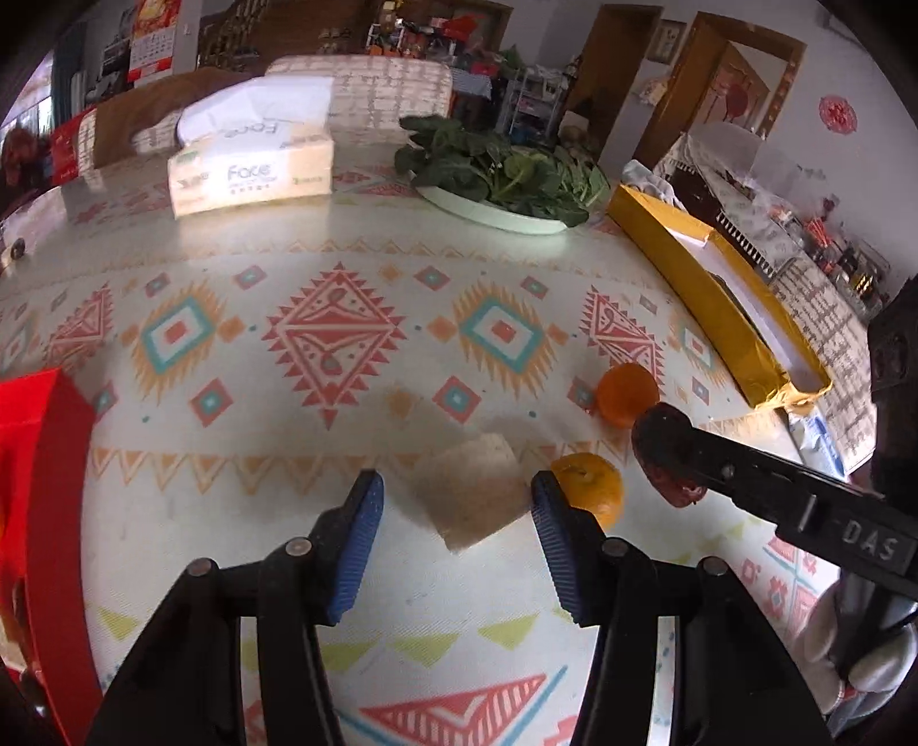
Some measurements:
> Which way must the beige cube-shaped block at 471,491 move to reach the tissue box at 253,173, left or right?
left
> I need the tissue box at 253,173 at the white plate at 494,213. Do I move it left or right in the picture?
right
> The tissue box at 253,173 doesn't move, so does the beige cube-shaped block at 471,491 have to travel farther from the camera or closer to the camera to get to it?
farther
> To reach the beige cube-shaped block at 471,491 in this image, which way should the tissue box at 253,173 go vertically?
down
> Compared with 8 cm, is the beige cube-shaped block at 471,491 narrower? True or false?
true
